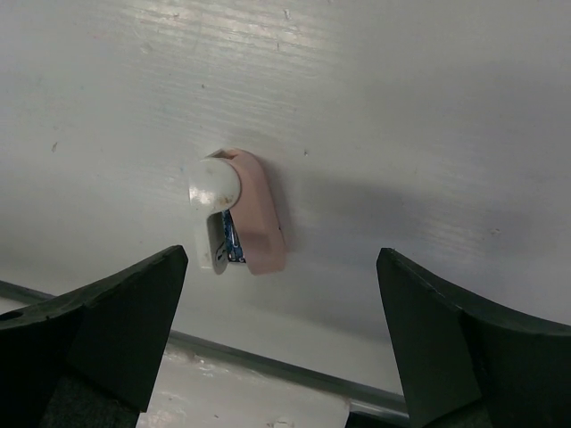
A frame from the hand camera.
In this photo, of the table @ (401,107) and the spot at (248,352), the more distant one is the spot at (248,352).
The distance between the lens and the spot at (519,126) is 0.152 m.
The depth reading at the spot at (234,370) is 0.231 m.
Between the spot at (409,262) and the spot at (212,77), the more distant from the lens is the spot at (212,77).
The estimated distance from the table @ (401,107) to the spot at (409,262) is 0.075 m.
